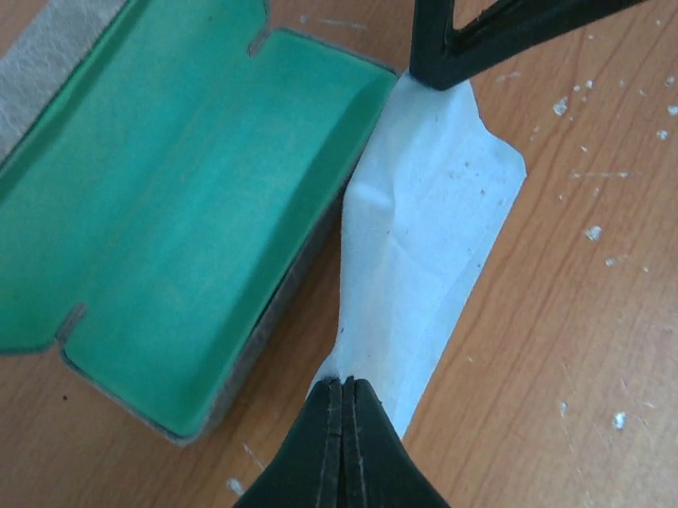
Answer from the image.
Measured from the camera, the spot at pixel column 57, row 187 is 4.7 inches away.
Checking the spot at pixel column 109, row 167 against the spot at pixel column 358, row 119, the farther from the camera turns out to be the spot at pixel column 358, row 119.
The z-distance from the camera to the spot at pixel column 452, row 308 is 6.0 inches.
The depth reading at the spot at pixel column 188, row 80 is 5.9 inches.
